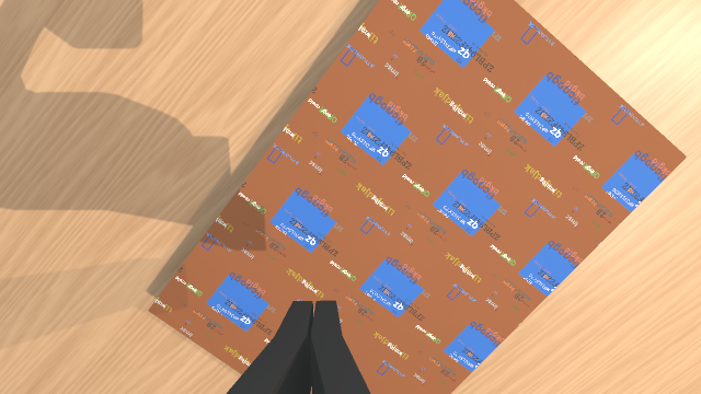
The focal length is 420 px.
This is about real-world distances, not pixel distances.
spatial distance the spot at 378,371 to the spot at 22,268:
0.18 m
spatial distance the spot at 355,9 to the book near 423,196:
0.08 m
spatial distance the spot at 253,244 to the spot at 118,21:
0.11 m
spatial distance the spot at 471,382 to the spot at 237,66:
0.19 m
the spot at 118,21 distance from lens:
0.18 m
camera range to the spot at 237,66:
0.19 m
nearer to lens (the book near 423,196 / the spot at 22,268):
The book near 423,196
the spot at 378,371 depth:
0.20 m
